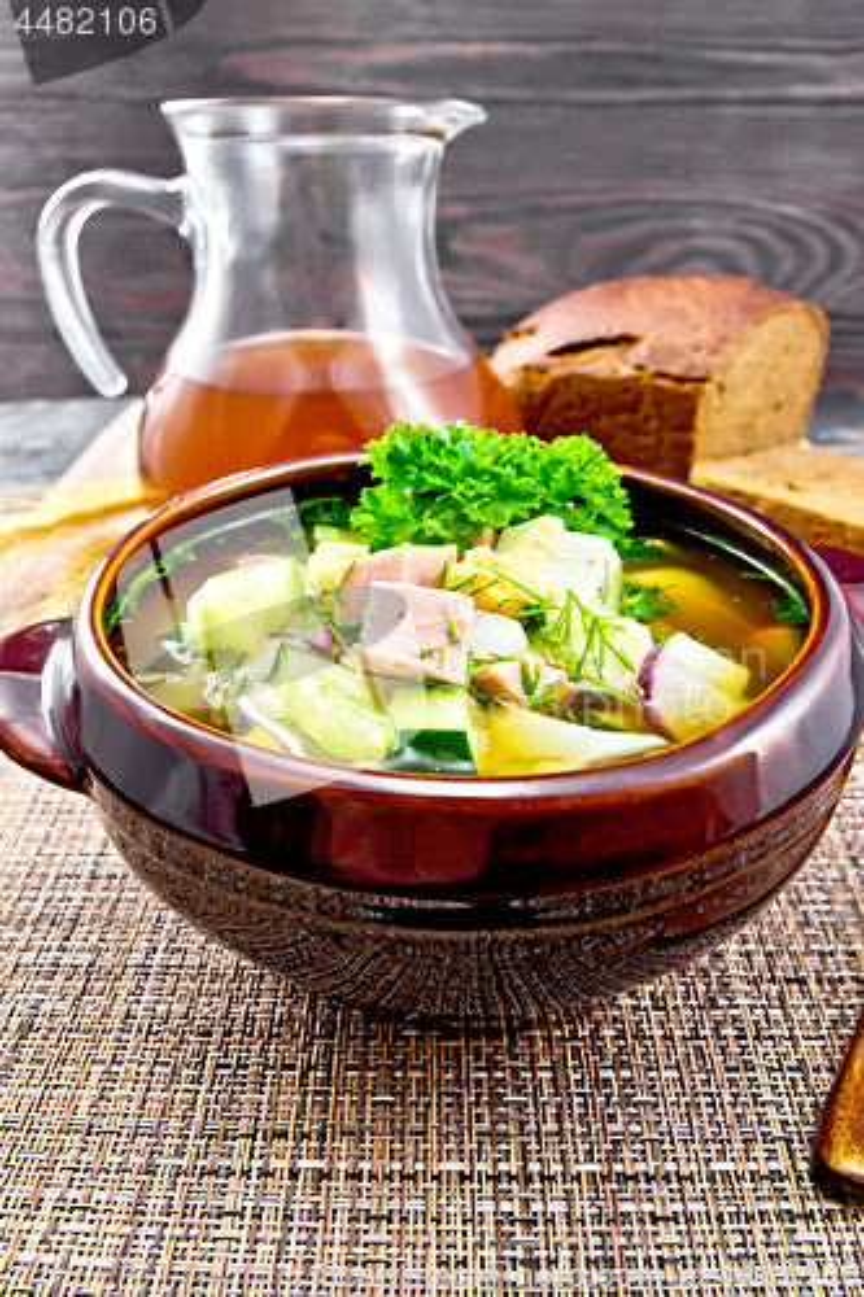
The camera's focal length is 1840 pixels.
Now determine: the glass jug or the radish slice seen at (681, 696), which is farther from the camera?
From the camera's viewpoint, the farther of the glass jug and the radish slice seen at (681, 696) is the glass jug.

Estimate the distance from the camera to the green herb garnish seen at (483, 486).
The picture puts the green herb garnish seen at (483, 486) at a depth of 40.6 cm.

How far is the radish slice seen at (681, 696) from the diced ham piece seen at (413, 631)?
The distance separating the radish slice seen at (681, 696) and the diced ham piece seen at (413, 631) is roughly 5.5 cm.

